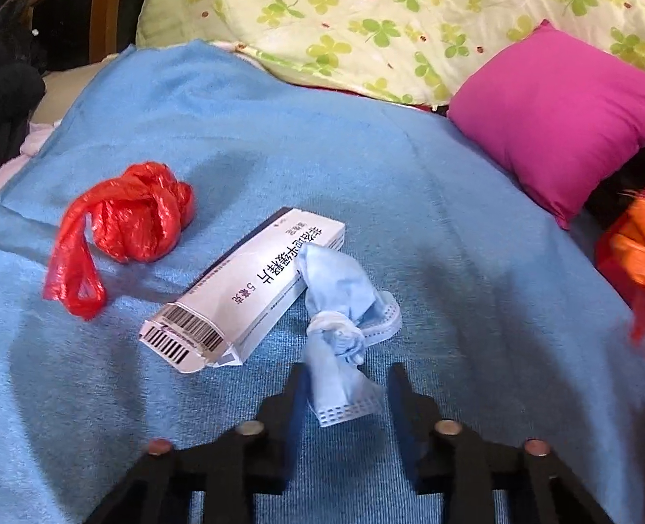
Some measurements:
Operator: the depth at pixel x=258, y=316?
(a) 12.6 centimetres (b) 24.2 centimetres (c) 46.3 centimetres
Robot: (a) 12.6 centimetres
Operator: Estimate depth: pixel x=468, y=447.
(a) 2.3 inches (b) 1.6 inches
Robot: (a) 2.3 inches
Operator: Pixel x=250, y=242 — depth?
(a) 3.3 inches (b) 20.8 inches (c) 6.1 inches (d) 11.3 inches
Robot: (c) 6.1 inches
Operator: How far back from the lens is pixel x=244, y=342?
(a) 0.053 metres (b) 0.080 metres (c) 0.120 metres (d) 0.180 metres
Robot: (c) 0.120 metres
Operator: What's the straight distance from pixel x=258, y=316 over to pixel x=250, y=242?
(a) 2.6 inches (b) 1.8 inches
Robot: (b) 1.8 inches
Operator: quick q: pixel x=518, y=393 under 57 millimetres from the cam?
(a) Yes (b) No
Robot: (b) No
